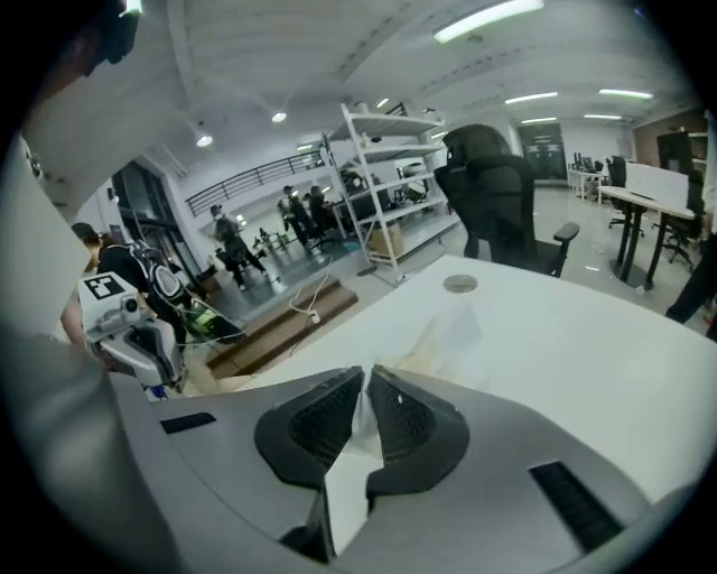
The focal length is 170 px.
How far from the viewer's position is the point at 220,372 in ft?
4.37

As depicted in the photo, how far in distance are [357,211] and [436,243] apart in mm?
1261

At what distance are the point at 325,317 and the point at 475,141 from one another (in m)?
1.72

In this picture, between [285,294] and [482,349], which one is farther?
[285,294]

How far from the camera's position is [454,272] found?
0.30 m

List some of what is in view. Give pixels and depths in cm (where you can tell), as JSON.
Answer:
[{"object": "tabletop", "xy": [582, 359]}, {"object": "tissue", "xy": [450, 334], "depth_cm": 19.0}]

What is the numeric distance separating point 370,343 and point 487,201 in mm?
708

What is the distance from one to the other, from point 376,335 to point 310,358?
4.03 inches

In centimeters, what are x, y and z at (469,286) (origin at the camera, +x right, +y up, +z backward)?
(16.8, -0.1, -25.1)

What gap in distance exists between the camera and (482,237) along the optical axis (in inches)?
27.75

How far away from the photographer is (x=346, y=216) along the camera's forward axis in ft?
10.69

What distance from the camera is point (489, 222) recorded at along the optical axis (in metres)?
0.61

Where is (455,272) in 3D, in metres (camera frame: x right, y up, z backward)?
(0.167, 0.024, -0.297)

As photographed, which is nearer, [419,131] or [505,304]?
[505,304]

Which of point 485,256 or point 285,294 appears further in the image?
point 285,294

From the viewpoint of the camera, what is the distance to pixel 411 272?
1.93 m

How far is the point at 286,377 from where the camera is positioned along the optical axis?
21.1cm

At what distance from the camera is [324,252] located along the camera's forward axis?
302.6 centimetres
